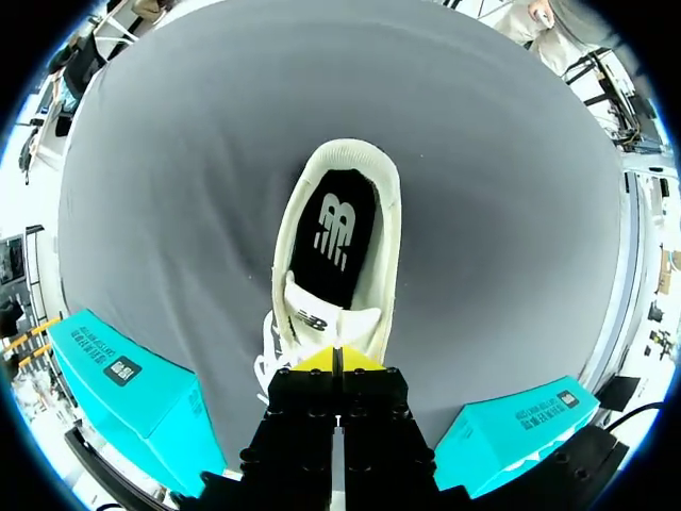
Of the two, pixel (370, 371) and pixel (422, 195), the farther is pixel (422, 195).
The straight-line distance between pixel (529, 303) and pixel (370, 371) is 12 inches.
Measured from the camera, the farther of pixel (248, 427) and pixel (249, 94) is pixel (248, 427).
Relative to the camera, pixel (529, 303) sits at a depth of 9 inches.
From where the picture was taken, pixel (466, 394) is about 10 inches away.
In camera coordinates, pixel (505, 290) has a depth of 9 inches.
The actual distance between pixel (249, 94) and pixel (466, 394) is close to 19 inches.
